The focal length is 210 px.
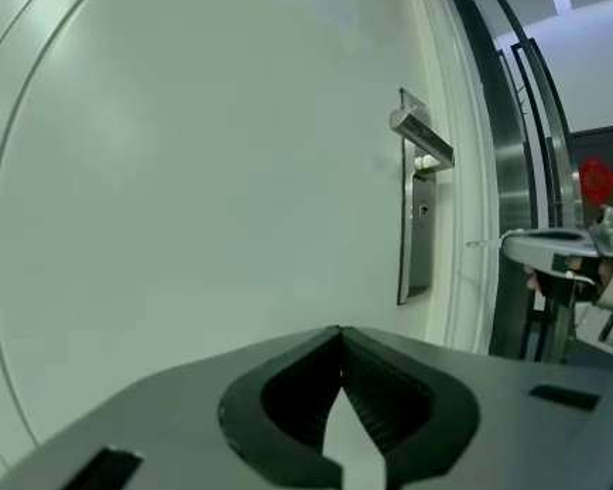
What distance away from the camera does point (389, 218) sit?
0.856ft

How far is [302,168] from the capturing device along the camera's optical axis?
0.675 feet

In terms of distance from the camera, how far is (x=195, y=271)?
0.559ft

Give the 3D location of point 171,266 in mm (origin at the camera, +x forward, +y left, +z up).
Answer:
(162, 108, -19)

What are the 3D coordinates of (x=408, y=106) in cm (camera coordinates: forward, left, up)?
(27.2, -16.0, 22.3)

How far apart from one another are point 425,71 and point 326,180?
1.210ft

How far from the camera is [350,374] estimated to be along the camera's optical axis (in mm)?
98

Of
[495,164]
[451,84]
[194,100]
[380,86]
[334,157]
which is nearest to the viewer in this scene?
[194,100]

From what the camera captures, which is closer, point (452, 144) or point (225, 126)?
point (225, 126)

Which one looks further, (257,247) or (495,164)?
(495,164)

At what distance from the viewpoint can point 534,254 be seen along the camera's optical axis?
144 millimetres

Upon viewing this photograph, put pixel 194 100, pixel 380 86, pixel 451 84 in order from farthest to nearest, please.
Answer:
pixel 451 84 → pixel 380 86 → pixel 194 100

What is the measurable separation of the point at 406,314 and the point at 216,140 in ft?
1.03

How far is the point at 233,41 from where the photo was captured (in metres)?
0.16

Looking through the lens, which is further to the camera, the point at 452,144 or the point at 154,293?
the point at 452,144

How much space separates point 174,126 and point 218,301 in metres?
0.15

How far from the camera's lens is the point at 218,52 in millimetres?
157

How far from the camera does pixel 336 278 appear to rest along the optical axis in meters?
0.23

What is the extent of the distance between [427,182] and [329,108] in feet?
0.62

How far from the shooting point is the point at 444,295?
0.30 metres

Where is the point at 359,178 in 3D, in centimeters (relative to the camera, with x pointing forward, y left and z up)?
(23.7, -6.2, 7.9)

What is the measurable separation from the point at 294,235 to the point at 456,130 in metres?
0.36

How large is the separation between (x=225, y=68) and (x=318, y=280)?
23.2cm
